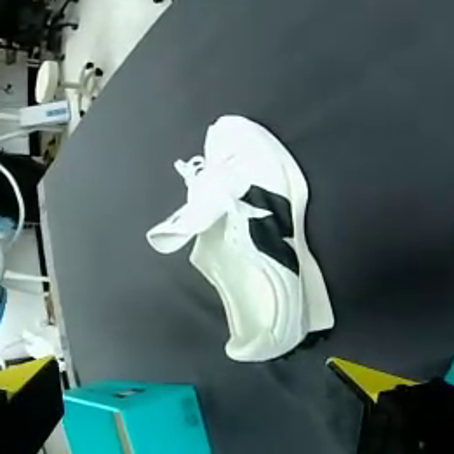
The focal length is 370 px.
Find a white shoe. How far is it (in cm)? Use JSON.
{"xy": [249, 190], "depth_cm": 39.4}
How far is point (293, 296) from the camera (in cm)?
35.0
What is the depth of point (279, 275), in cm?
35.2
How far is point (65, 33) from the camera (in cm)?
324.2
